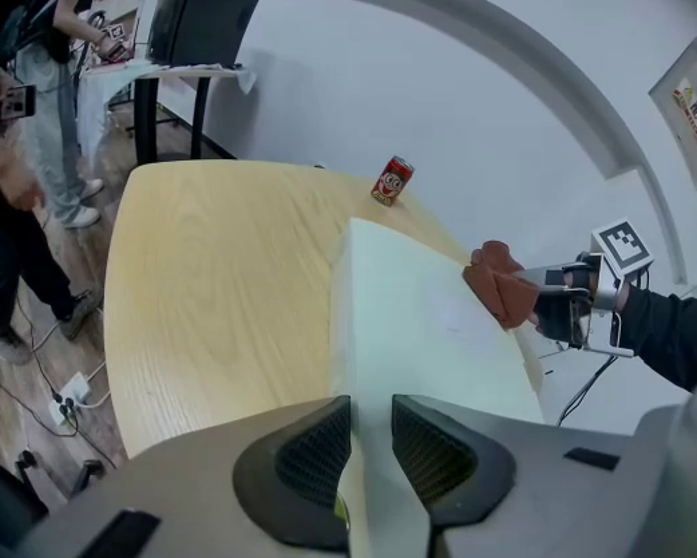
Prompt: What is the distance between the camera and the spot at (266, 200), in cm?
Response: Estimated at 26 centimeters.

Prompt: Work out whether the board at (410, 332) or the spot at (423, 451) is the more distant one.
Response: It would be the board at (410, 332).

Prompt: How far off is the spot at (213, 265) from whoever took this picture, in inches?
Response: 7 inches from the camera.

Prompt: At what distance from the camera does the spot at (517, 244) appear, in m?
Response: About 0.79 meters.

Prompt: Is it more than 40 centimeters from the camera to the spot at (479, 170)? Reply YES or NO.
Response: YES

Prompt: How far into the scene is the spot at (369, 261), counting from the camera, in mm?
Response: Somewhere near 179 millimeters.

